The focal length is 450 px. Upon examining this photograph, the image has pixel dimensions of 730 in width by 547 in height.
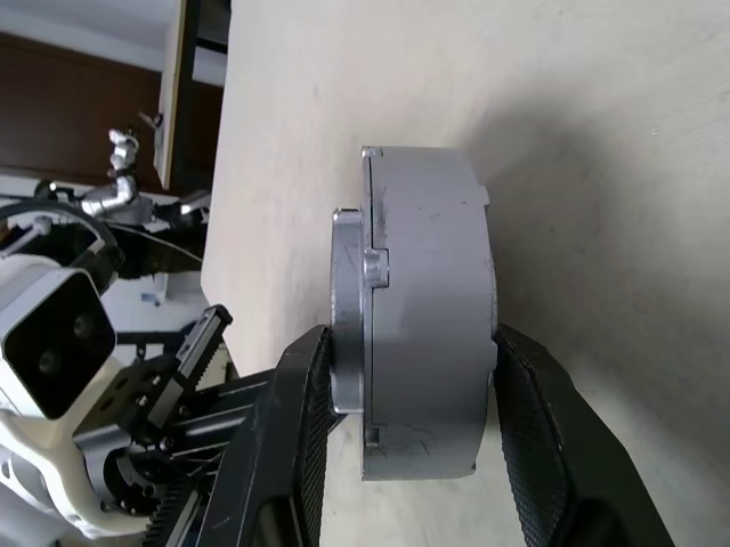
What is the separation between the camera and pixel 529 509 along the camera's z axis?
0.073 meters

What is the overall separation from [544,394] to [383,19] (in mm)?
199

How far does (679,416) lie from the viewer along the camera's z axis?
88 millimetres

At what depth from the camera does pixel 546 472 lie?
6.7cm

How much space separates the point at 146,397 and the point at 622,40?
0.557 ft

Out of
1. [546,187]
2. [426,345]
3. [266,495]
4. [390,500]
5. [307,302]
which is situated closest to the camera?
[266,495]

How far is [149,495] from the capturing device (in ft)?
0.502

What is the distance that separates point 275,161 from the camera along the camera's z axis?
1.165 feet

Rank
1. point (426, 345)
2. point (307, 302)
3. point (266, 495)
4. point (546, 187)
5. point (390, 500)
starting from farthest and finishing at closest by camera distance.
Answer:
point (307, 302)
point (390, 500)
point (546, 187)
point (426, 345)
point (266, 495)

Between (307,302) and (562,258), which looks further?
(307,302)

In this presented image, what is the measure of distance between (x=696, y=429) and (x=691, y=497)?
0.043ft

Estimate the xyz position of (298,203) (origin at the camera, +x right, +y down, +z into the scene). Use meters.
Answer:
(-0.041, -0.045, 0.300)

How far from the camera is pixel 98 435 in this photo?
14.2 centimetres

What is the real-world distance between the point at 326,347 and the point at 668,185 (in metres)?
0.077

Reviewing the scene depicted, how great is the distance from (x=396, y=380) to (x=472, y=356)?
0.015 meters

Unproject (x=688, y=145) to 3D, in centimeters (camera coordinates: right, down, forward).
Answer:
(6.5, -2.5, 8.9)

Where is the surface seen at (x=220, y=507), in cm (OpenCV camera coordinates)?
(-1.9, 3.2, 6.1)

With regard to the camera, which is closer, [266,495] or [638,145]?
[266,495]

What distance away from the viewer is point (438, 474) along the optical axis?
0.310ft

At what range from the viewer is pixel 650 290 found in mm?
94

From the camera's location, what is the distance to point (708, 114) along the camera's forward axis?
8.6cm

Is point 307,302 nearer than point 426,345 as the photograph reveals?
No

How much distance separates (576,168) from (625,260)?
0.027m
